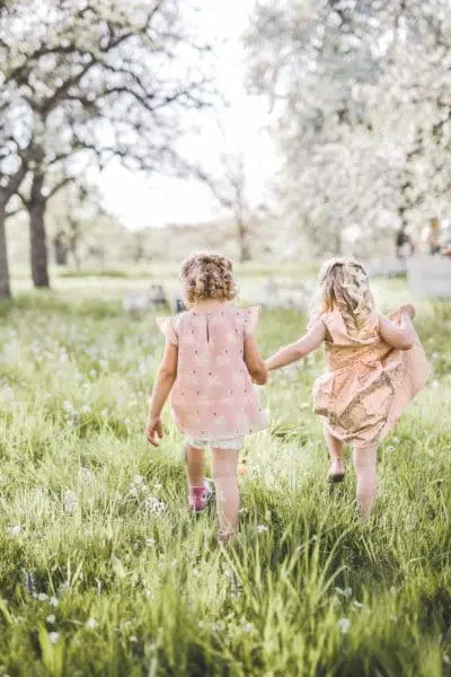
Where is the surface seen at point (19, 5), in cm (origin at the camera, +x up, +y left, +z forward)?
(556, 344, 1105)

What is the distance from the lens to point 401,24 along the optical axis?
627 inches

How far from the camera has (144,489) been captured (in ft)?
12.6

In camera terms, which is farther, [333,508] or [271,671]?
[333,508]

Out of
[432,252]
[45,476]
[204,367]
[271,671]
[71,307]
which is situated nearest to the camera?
[271,671]

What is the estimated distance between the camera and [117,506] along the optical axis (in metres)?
3.74

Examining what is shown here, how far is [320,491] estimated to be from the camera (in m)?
3.91

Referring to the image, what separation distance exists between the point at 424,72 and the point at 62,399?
31.1 ft

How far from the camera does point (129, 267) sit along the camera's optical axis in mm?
44094

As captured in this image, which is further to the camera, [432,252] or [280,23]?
[432,252]

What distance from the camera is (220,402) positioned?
3.47 meters

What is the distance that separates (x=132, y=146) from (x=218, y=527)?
1669cm

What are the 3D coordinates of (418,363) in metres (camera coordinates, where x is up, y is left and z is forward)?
(-0.15, -1.17, 4.01)

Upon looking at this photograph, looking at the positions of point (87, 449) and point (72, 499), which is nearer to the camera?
point (72, 499)

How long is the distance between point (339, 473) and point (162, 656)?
6.42 feet

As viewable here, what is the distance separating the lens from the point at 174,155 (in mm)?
18844

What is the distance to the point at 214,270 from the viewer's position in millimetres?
3453

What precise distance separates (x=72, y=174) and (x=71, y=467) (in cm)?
2075

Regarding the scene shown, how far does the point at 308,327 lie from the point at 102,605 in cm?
191

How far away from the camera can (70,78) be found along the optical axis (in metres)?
16.8

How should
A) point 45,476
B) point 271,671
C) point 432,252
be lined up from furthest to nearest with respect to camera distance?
point 432,252 → point 45,476 → point 271,671

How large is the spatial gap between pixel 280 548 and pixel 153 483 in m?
1.27

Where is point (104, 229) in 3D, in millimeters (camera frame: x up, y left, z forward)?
(10599, 11807, 64500)
